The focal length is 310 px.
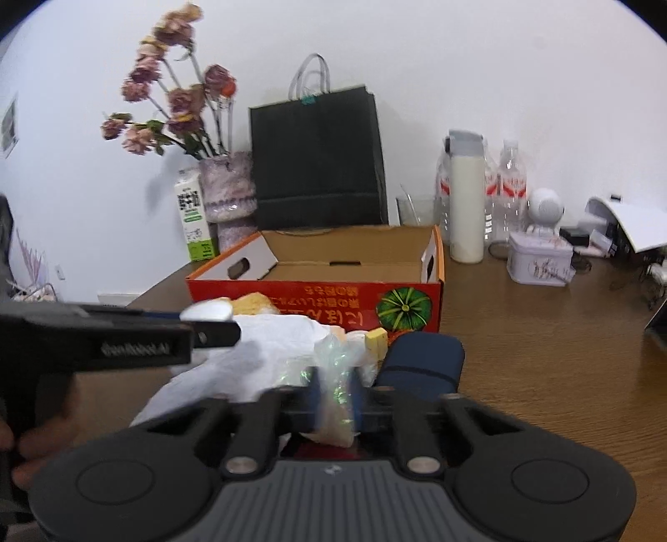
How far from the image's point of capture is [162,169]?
73.4 cm

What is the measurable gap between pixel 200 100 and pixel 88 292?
1.161m

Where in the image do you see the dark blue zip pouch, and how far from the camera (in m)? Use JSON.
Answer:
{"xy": [421, 362], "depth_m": 0.250}

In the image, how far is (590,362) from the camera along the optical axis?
0.242 meters

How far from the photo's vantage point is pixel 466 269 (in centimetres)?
48.4

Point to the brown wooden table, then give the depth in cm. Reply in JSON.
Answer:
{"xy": [541, 354], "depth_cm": 27.3}

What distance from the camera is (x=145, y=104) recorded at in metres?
0.640

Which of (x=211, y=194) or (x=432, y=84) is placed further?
(x=211, y=194)

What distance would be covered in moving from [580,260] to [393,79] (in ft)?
1.705

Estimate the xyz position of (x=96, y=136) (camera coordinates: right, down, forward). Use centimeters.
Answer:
(-83.1, -56.8, 72.7)

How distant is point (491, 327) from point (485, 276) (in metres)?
0.150

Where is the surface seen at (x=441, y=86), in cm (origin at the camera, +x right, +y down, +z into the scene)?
(21.5, -42.5, 48.6)

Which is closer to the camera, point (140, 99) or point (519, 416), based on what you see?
point (519, 416)

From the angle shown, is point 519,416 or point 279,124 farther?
point 279,124

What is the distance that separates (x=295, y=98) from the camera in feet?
1.853

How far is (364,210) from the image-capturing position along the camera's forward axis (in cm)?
54.6

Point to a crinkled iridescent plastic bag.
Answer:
(333,375)

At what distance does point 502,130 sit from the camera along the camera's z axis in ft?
1.613

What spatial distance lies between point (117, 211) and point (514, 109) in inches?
46.46

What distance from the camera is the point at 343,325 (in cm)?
34.6
